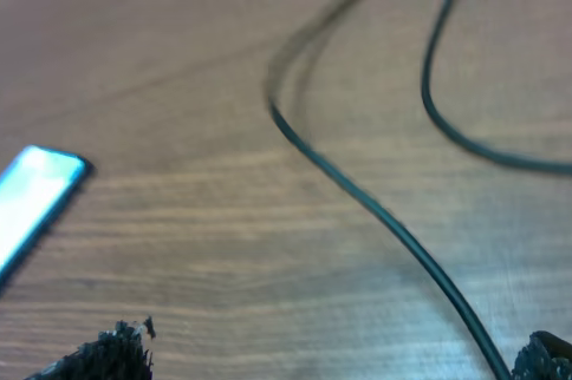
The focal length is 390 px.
Q: Determine the axial distance between the fingertips and the phone at (19, 205). (Unit: inches) A rough figure will do.
A: 6 inches
Q: hmm, the phone at (19, 205)... left of my hand or right?
A: left
